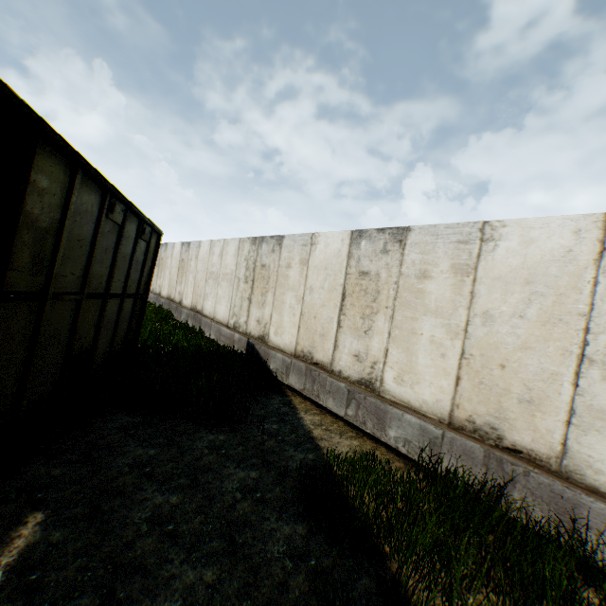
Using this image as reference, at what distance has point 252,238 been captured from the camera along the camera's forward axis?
9.25 m

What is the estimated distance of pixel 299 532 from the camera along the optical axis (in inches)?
123

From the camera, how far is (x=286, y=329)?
7512mm

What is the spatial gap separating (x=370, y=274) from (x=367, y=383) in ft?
6.55

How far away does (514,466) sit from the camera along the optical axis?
3668 mm

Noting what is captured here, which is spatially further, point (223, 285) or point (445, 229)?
point (223, 285)

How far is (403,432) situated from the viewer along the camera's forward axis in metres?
4.82

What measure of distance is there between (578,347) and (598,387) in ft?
1.45

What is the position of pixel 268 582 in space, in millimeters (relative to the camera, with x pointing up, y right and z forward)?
(-2365, -292, 2561)

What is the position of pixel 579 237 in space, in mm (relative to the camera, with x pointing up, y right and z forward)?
(744, 3119, 3424)

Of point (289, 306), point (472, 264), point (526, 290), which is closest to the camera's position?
point (526, 290)

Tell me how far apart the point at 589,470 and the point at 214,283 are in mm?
10438

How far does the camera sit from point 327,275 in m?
6.55

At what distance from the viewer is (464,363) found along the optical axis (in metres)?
4.25

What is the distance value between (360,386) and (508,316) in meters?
2.71

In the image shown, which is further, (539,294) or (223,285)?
(223,285)

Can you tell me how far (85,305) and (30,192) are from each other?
2058 millimetres

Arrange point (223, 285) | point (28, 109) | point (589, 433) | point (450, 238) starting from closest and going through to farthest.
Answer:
point (28, 109) < point (589, 433) < point (450, 238) < point (223, 285)

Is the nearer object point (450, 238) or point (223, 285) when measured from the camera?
point (450, 238)

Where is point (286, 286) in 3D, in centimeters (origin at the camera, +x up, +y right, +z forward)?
(42, -42, 767)

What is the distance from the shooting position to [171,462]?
3.94 m

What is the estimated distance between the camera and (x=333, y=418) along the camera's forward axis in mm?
6078

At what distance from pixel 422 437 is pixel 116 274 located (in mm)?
5828
